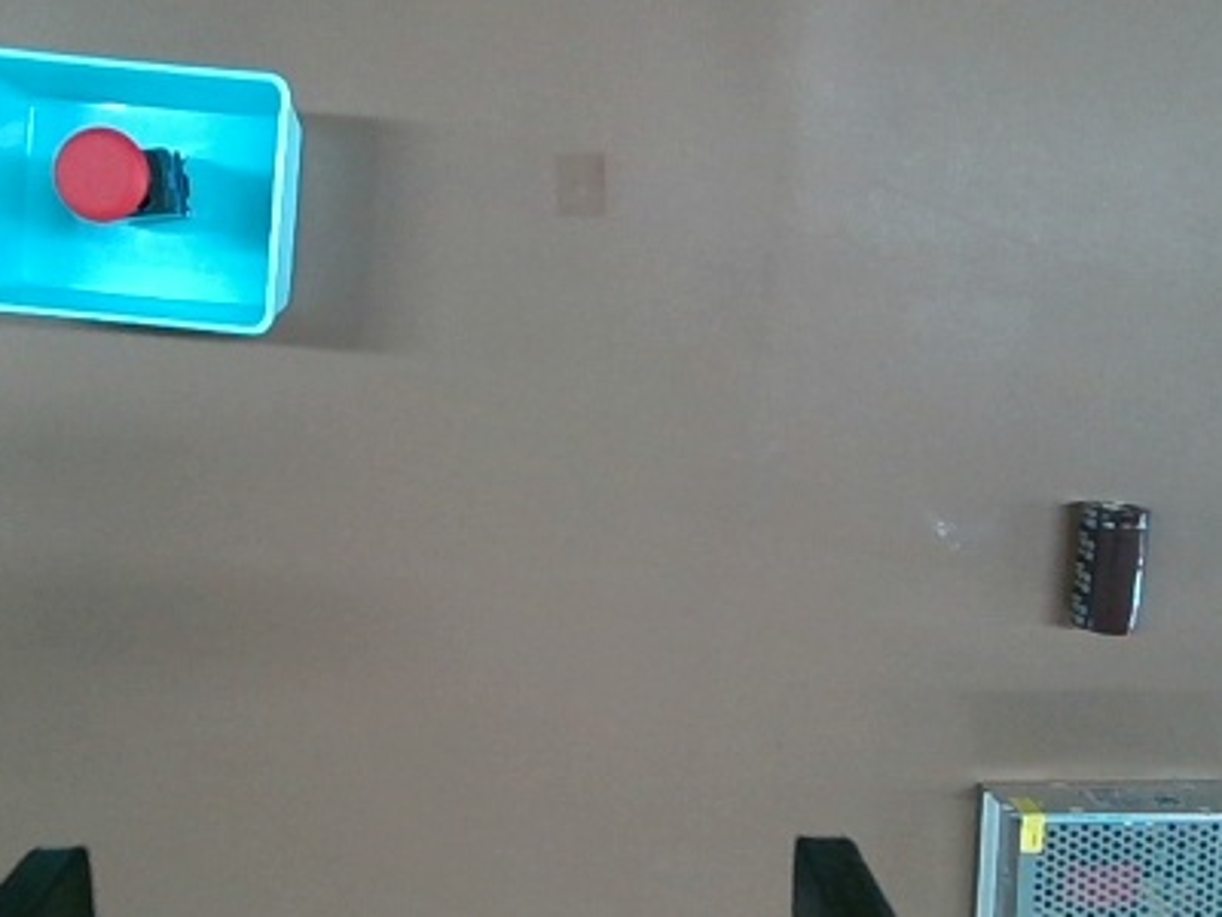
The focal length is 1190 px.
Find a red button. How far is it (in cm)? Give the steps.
Pixel: (99, 166)
Opposite edges: (68, 142), (135, 209)
Apparent size = √((135 − 68)² + (209 − 142)²) = 95 px
Real size ≈ 3.7 cm
Depth = focal length × real size / apparent size = 1190 × 3.7 / 95 = 46.3 cm
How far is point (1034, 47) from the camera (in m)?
0.562
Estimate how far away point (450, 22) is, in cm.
55.8
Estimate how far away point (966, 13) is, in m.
0.560
